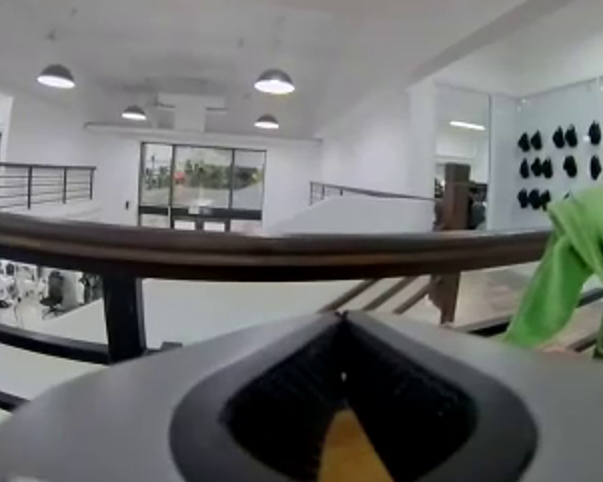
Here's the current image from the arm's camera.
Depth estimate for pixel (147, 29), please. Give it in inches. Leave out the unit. 134.9
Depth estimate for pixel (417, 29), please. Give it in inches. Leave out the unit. 81.8
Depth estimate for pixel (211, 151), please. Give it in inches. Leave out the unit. 231.0
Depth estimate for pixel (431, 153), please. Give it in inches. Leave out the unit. 113.8
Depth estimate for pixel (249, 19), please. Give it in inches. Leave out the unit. 129.4
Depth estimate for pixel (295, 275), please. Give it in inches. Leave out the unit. 19.9
